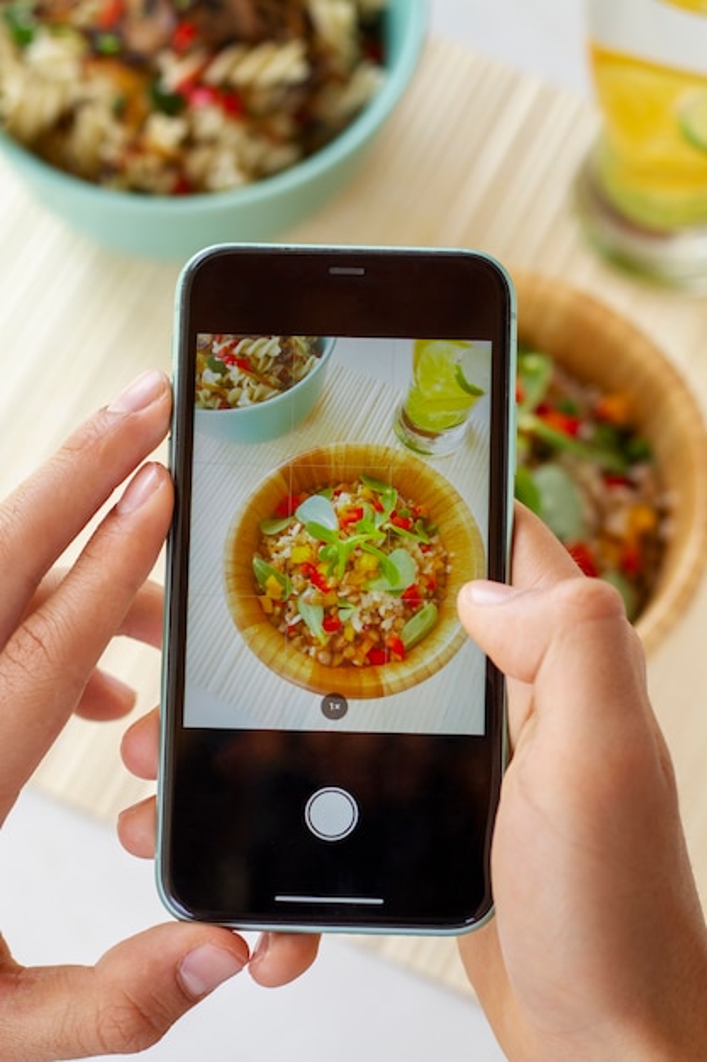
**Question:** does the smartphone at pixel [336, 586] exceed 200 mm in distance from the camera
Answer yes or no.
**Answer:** Yes

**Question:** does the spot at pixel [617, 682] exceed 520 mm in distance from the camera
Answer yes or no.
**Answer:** No

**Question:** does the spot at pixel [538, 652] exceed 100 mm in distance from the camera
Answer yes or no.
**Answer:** Yes

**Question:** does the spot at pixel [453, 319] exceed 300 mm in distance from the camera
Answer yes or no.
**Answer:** Yes

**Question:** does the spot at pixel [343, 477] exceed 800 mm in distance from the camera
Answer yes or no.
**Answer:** No

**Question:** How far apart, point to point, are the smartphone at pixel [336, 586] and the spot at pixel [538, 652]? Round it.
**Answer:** About 5 cm

